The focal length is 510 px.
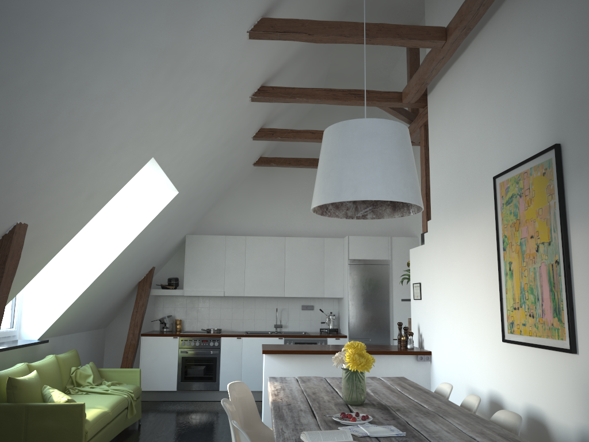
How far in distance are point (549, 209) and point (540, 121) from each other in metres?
0.58

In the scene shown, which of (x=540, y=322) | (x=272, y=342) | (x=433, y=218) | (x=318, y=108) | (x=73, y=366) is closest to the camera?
(x=540, y=322)

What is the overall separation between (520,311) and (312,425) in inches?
65.1

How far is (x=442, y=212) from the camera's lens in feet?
16.0

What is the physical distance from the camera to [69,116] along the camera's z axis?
287 centimetres

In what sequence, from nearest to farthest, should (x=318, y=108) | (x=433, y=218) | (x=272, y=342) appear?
1. (x=433, y=218)
2. (x=272, y=342)
3. (x=318, y=108)

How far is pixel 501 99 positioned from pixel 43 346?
5.15 m

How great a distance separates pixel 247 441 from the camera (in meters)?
2.37

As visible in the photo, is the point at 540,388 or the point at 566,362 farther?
the point at 540,388

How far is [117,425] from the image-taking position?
487cm

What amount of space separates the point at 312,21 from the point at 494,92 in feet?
5.00

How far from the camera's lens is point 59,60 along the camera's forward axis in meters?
2.46

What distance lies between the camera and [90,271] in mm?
5552

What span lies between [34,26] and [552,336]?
122 inches

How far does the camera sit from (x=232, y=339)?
23.7 feet

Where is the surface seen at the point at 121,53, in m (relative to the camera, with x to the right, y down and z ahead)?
(-0.97, -0.93, 2.84)

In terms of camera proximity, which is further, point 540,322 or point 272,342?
point 272,342

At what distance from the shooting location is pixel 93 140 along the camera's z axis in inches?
130

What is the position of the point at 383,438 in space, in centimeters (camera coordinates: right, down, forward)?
(40, 98, 229)

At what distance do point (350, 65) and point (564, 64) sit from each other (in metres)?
4.68

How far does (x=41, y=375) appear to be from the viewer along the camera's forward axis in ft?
15.1

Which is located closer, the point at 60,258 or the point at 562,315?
the point at 562,315

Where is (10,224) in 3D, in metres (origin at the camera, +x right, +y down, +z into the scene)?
(-1.78, 0.02, 3.19)
